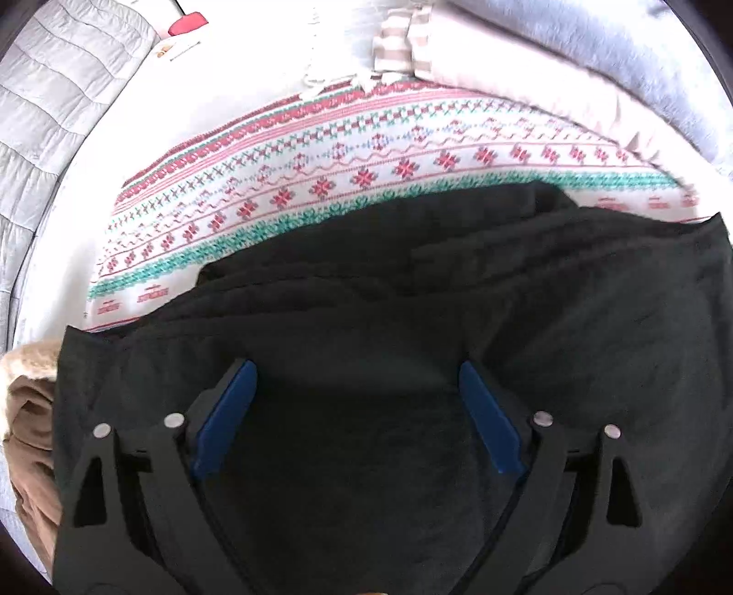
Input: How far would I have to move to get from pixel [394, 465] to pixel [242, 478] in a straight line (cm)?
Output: 6.8 centimetres
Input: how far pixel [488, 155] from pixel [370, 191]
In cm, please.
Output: 8.2 centimetres
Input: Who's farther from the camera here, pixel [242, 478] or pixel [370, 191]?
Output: Pixel [370, 191]
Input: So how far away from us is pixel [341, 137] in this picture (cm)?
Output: 17.7 centimetres
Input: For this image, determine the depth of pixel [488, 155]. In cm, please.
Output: 15.2 centimetres
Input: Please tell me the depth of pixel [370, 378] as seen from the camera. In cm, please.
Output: 11.0 centimetres
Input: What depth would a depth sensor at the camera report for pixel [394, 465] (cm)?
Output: 10.0 centimetres
